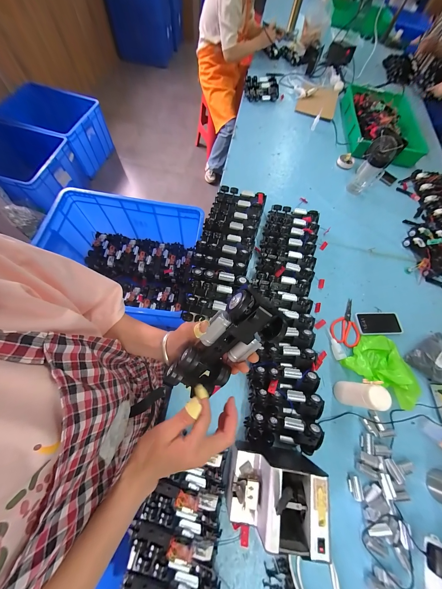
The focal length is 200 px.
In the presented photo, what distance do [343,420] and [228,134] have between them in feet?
5.791

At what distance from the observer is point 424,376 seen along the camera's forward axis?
630 mm

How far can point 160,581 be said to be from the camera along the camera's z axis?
1.287ft

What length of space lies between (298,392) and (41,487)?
53.1 cm

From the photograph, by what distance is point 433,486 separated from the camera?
52.0 cm

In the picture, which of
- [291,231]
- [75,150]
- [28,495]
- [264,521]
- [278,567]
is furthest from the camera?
[75,150]

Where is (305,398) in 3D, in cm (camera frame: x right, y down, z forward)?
(22.9, 28.3, 53.1)

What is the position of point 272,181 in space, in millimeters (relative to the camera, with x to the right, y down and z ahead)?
(237, -521, 899)

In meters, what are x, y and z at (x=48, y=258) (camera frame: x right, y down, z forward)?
(-0.208, -0.044, 0.236)

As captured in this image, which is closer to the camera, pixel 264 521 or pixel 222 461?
pixel 264 521

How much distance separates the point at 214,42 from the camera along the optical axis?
47.17 inches

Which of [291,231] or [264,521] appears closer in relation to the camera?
[264,521]

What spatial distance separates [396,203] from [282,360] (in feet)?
3.148

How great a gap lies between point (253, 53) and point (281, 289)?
62.08 inches

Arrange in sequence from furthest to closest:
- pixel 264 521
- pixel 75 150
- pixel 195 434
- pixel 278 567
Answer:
pixel 75 150, pixel 278 567, pixel 264 521, pixel 195 434

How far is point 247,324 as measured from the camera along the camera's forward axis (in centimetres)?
24.3

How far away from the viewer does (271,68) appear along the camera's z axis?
49.89 inches

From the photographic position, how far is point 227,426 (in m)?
0.247

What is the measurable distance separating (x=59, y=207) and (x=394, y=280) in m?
1.347

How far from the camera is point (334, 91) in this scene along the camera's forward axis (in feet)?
3.909

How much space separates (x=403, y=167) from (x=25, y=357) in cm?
154.3

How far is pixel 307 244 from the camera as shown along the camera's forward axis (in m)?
0.706
